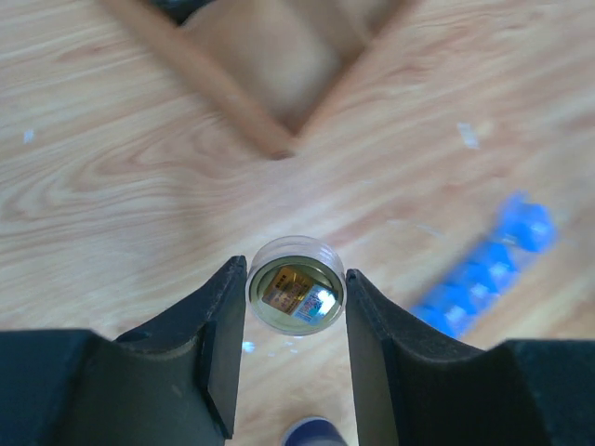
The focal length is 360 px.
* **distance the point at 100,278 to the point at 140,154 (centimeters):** 8.3
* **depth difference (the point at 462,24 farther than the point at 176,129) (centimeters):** 6.6
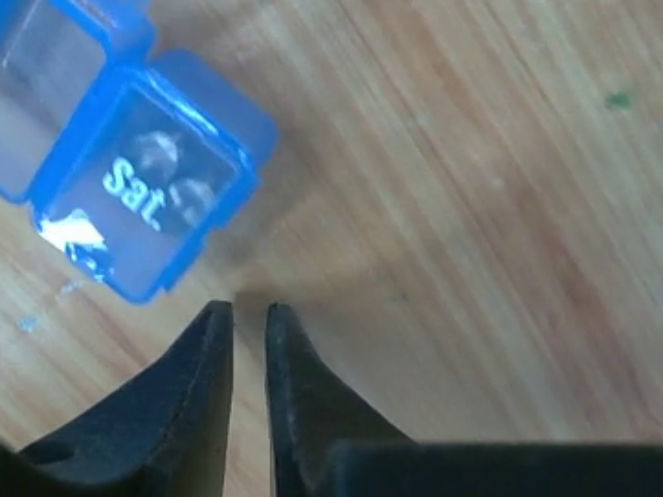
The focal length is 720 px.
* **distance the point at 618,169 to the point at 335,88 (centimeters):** 5.1
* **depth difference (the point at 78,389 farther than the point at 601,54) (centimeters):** 5.4
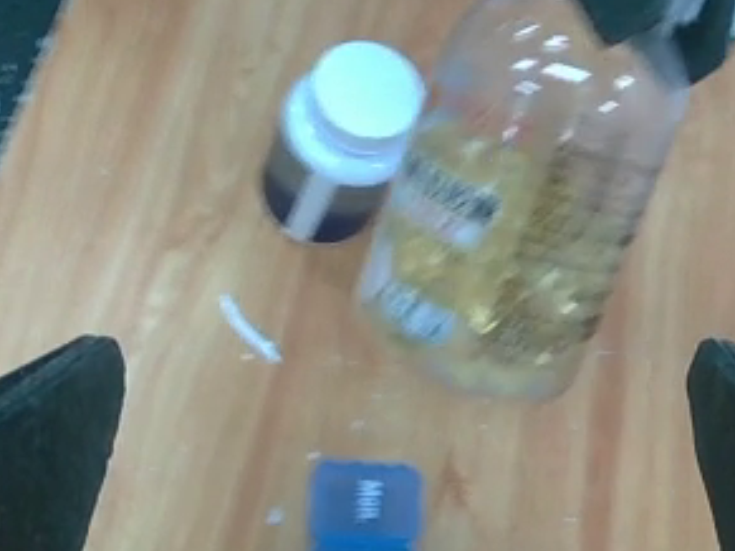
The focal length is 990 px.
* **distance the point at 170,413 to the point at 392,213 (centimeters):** 20.4
